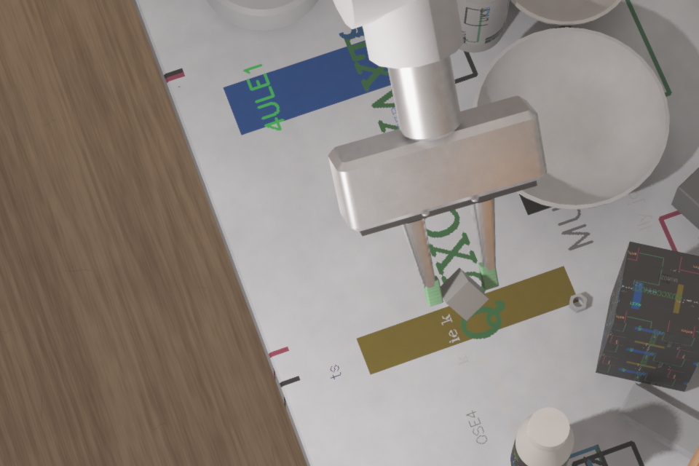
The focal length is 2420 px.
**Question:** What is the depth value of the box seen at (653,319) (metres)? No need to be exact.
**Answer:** 1.8 m

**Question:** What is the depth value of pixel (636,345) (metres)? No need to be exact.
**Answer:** 1.8 m

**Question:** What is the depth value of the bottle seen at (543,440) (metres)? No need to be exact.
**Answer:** 1.8 m

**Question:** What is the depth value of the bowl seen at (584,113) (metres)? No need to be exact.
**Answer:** 2.0 m

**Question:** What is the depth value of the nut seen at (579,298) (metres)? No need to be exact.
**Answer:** 1.9 m

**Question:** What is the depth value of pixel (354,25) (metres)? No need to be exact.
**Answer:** 1.5 m

